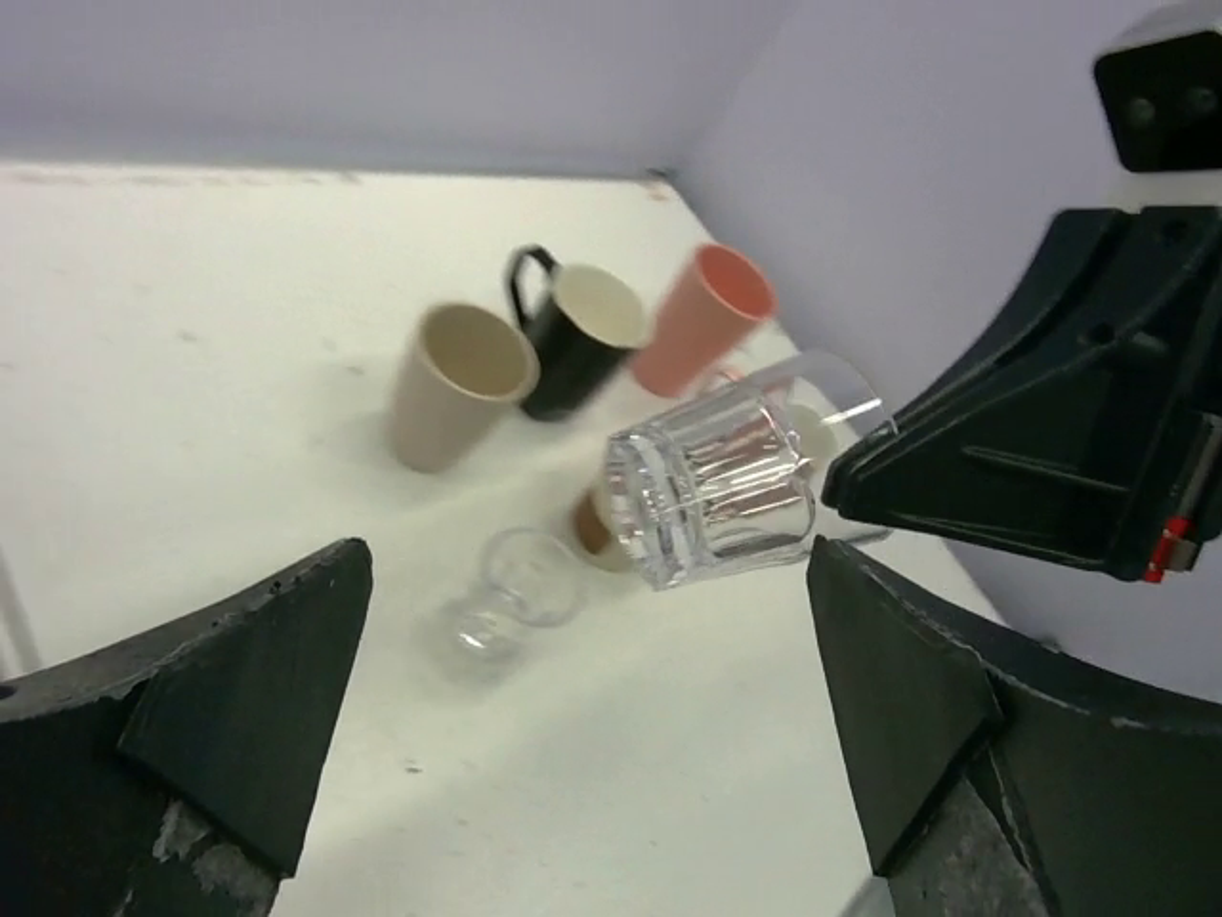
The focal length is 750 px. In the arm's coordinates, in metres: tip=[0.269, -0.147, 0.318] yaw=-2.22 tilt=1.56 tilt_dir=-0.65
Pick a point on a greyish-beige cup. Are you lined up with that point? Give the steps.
Greyish-beige cup: at (468, 367)
Spot straight below the gripper: (299, 890)
Offset right in the picture ≈ 0.017 m
Offset up in the picture ≈ 0.305 m
Picture right, in the arm's axes = (cos(yaw), sin(yaw)) = (cos(-2.22), sin(-2.22)) = (-0.605, -0.797)
Picture up, in the arm's axes = (-sin(yaw), cos(yaw)) = (0.797, -0.605)
Move = offset right × picture right + offset up × picture up = 0.017 × (-0.605, -0.797) + 0.305 × (0.797, -0.605) = (0.233, -0.198) m
New position = tip + move = (0.269, -0.147) + (0.233, -0.198) = (0.502, -0.345) m
Length of the move = √(0.233² + (-0.198)²) = 0.306 m
Lined up (within 0.02 m)? 0.306 ≥ 0.02, so no
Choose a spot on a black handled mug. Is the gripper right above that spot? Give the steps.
Black handled mug: at (587, 325)
Spot straight below the gripper: (299, 890)
Offset right in the picture ≈ 0.090 m
Offset up in the picture ≈ 0.357 m
Picture right, in the arm's axes = (cos(yaw), sin(yaw)) = (cos(-2.22), sin(-2.22)) = (-0.605, -0.797)
Picture up, in the arm's axes = (-sin(yaw), cos(yaw)) = (0.797, -0.605)
Move = offset right × picture right + offset up × picture up = 0.090 × (-0.605, -0.797) + 0.357 × (0.797, -0.605) = (0.230, -0.288) m
New position = tip + move = (0.269, -0.147) + (0.230, -0.288) = (0.499, -0.435) m
Length of the move = √(0.230² + (-0.288)²) = 0.369 m
Lined up (within 0.02 m)? 0.369 ≥ 0.02, so no
